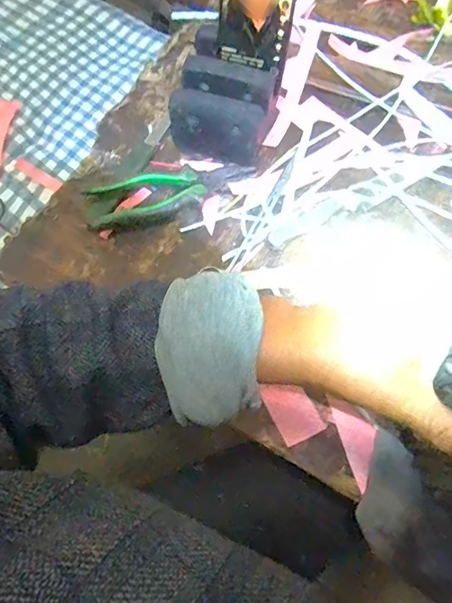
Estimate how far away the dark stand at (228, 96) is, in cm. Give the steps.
Opposite edges: (216, 26), (182, 152)
Physical size across the view ≈ 15.1 cm
Size in pixels = √((216 - 182)² + (152 - 26)²) = 131 px
Focal length ≈ 460 px
Depth = focal length · physical size / size in pixels = 460 · 15.1 / 131 = 53.0 cm
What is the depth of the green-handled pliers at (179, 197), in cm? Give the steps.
Opposite edges: (86, 195), (252, 168)
Physical size across the view ≈ 19.0 cm
Size in pixels = √((252 - 86)² + (195 - 168)²) = 168 px
Depth = focal length · physical size / size in pixels = 460 · 19.0 / 168 = 52.0 cm
